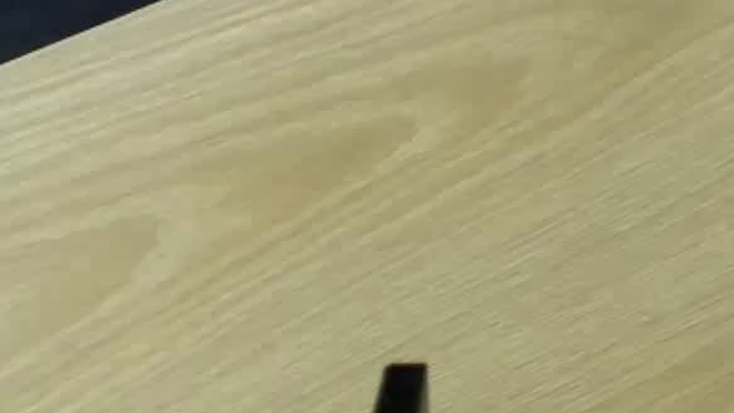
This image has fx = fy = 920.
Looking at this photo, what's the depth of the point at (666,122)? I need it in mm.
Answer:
461mm
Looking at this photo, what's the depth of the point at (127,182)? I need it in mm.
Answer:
439mm
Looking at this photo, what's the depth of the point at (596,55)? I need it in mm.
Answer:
454mm
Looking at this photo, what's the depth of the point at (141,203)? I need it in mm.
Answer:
440mm
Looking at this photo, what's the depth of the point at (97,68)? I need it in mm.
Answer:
434mm
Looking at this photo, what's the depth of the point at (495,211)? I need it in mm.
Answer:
457mm
